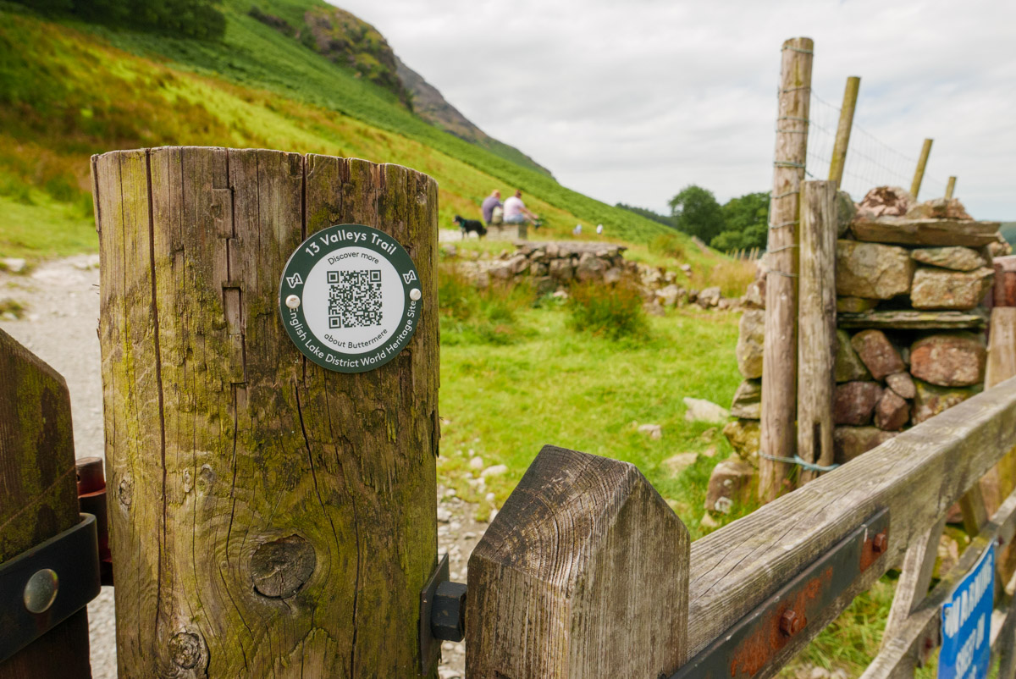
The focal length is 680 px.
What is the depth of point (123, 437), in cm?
58.5
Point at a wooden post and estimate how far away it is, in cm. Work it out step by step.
Pixel: (783, 269)
Opposite edges: (767, 501), (796, 38)
Span in pixels = sqrt((796 - 767)**2 + (501 - 38)**2) = 464 px
Actual span ~ 151.3 cm
Depth = focal length * actual span / span in pixels = 680 * 151.3 / 464 = 221.7 cm
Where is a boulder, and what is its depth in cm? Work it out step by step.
Pixel: (924, 231)
Opposite edges: (850, 229), (997, 234)
Span in pixels = sqrt((997 - 850)**2 + (234 - 229)**2) = 147 px
Actual span ~ 47.6 cm
Depth = focal length * actual span / span in pixels = 680 * 47.6 / 147 = 220.2 cm
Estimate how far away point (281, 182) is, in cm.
54.9
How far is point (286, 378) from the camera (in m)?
0.561
